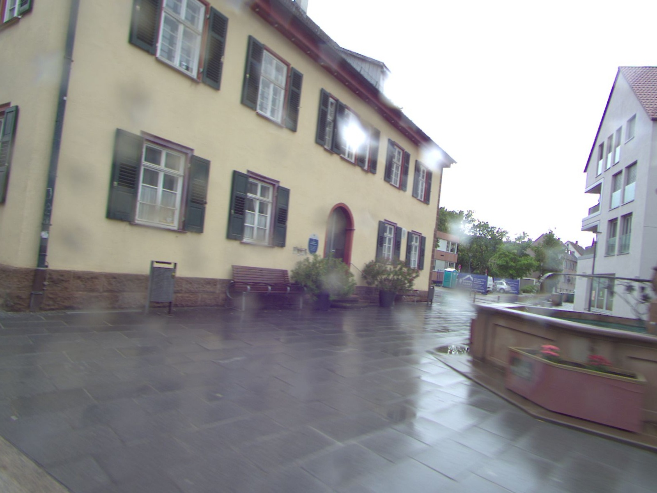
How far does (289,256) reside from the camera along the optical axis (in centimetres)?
1131

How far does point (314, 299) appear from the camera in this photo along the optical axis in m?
10.6

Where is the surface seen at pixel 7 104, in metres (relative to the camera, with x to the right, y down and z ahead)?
(-5.38, -2.29, 7.20)

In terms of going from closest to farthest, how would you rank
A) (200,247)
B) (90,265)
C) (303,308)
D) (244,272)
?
(90,265) < (200,247) < (244,272) < (303,308)

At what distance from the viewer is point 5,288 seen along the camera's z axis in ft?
20.9

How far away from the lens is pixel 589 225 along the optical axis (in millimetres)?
29133

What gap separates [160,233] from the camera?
8177mm

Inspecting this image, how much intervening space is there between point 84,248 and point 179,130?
9.49ft

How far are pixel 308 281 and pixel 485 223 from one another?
6602cm

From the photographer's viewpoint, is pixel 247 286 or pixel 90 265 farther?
pixel 247 286

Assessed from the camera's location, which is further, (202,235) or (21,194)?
(202,235)

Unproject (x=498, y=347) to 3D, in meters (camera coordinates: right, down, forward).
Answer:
(2.75, 1.58, 6.37)

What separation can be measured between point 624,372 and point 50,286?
8076 mm

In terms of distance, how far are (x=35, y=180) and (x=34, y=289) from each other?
5.24ft

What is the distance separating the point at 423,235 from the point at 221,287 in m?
12.0

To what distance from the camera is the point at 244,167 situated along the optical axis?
32.4 ft

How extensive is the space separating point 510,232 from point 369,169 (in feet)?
199

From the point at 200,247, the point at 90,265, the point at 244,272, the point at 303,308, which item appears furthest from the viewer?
the point at 303,308

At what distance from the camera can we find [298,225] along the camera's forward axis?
38.0 ft

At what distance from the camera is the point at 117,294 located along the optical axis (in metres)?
7.48

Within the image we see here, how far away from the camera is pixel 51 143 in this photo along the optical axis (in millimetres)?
6651

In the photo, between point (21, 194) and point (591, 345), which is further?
point (21, 194)

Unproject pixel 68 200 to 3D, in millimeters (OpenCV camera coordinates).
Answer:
(-4213, -708, 6863)
